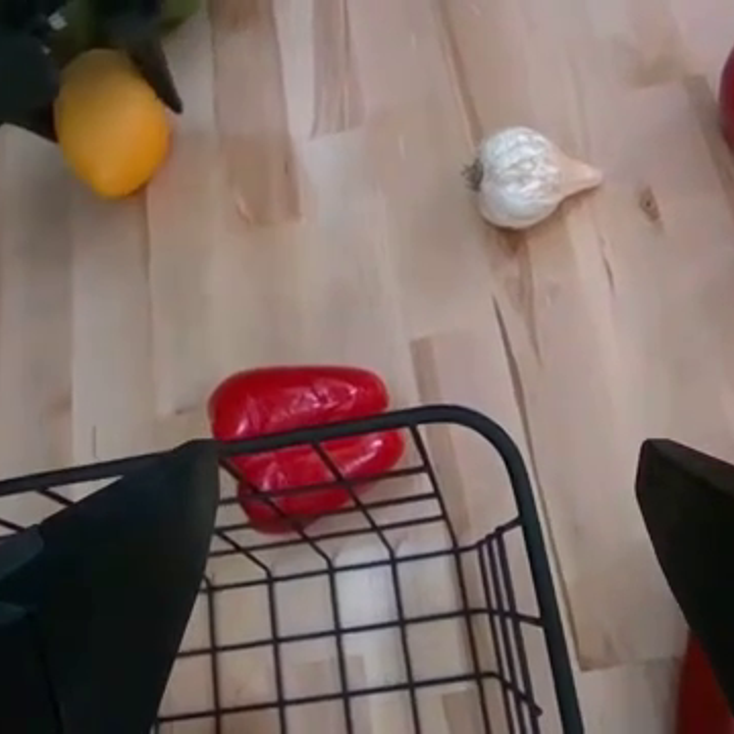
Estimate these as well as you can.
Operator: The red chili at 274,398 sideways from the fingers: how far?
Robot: Left: 53 millimetres.
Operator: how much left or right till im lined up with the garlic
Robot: Right: 52 millimetres.
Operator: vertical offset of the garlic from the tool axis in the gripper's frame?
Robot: Up: 30 millimetres.
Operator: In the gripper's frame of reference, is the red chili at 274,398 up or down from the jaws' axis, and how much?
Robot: Down: 50 millimetres.
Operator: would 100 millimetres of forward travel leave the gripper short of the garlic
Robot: Yes.
